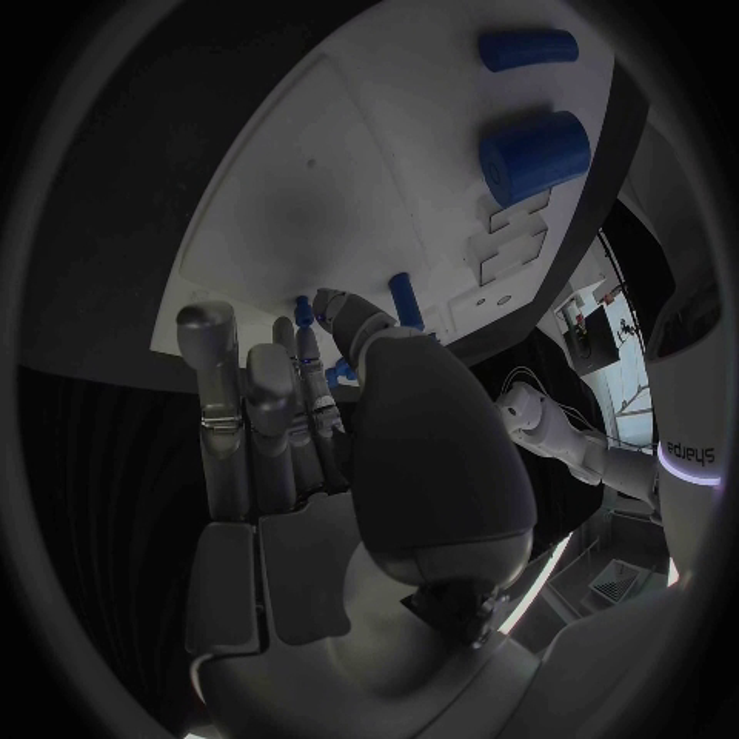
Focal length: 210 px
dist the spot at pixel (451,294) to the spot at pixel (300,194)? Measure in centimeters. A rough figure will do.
I get 19 centimeters.
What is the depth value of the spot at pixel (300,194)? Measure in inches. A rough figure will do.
Roughly 3 inches.
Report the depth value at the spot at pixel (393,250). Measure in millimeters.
Approximately 122 millimeters.
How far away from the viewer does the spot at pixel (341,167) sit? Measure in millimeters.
Somewhere near 71 millimeters.
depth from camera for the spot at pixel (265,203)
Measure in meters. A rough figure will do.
That's 0.07 meters.
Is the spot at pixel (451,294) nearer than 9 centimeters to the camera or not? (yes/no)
no
